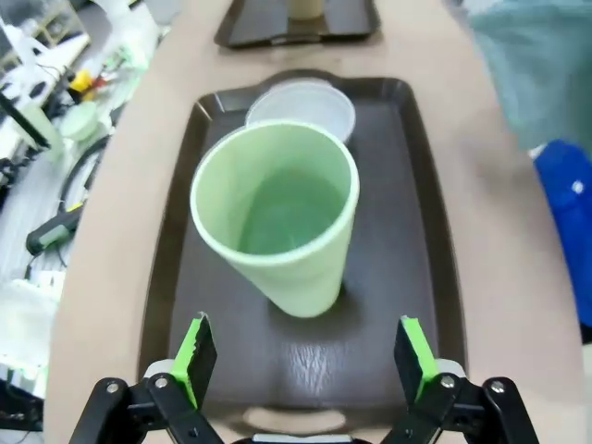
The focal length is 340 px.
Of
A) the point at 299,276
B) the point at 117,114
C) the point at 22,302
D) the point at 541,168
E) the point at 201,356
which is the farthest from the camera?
the point at 117,114

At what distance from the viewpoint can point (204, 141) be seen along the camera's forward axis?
411mm

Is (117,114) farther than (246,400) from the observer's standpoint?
Yes

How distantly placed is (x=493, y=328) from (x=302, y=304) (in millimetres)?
186

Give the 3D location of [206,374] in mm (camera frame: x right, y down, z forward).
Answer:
(-38, 59, 125)

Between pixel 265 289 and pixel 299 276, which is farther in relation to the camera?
pixel 265 289

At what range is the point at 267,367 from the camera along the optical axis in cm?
27.5

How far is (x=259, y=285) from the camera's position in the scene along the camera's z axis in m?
0.19

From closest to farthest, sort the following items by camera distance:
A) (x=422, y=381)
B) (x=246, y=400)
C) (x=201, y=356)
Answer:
(x=422, y=381) < (x=201, y=356) < (x=246, y=400)

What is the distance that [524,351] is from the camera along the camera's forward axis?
25.2 centimetres

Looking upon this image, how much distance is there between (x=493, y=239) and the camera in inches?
12.13

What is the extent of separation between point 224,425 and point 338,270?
0.18m

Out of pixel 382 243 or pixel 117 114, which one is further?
pixel 117 114

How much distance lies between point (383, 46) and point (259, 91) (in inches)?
8.88

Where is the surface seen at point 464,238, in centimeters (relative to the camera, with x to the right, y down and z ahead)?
(16.8, 0.9, 31.3)

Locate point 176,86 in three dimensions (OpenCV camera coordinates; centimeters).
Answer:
(-20.4, -23.5, 49.4)

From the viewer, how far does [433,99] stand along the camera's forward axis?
16.05 inches

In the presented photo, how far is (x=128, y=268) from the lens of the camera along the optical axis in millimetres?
348

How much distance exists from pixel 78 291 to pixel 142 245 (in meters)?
0.11

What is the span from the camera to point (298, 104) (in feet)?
1.17

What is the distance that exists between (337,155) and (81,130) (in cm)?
74.3

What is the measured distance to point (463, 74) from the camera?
428 mm

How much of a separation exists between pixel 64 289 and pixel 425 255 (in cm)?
42.2
